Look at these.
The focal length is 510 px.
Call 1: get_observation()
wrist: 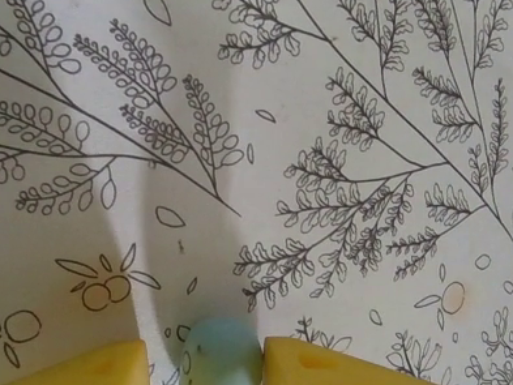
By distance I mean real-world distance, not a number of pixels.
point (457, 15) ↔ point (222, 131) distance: 69 millimeters
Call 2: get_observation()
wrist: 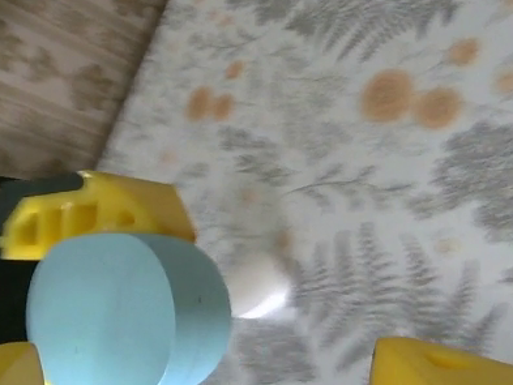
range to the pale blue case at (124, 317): 113 millimeters
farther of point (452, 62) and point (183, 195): point (183, 195)
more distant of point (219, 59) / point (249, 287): point (219, 59)
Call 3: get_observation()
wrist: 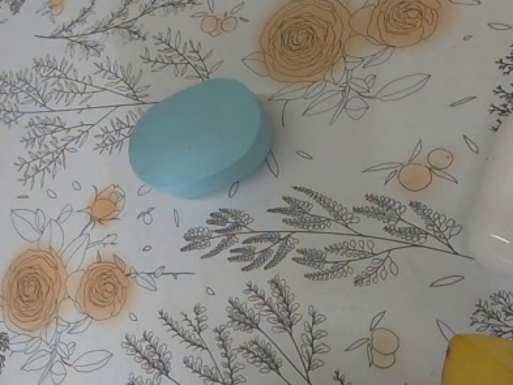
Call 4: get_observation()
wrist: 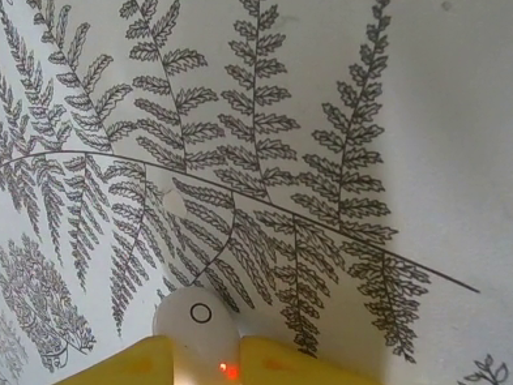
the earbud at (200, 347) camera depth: 93 millimeters
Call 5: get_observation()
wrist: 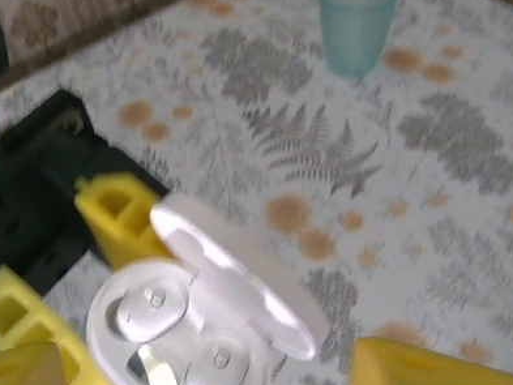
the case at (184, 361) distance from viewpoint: 146 millimeters
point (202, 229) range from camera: 130 millimeters
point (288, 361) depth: 400 millimeters
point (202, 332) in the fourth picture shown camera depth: 94 millimeters
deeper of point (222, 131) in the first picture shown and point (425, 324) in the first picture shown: point (425, 324) in the first picture shown
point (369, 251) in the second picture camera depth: 351 millimeters
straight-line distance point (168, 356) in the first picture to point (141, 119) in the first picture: 45 millimeters
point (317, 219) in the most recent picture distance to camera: 472 millimeters
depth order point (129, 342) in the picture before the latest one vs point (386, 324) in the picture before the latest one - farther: point (129, 342) in the picture before the latest one
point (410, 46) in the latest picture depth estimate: 596 millimeters
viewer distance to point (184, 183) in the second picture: 507 millimeters
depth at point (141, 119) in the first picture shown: 86 millimeters
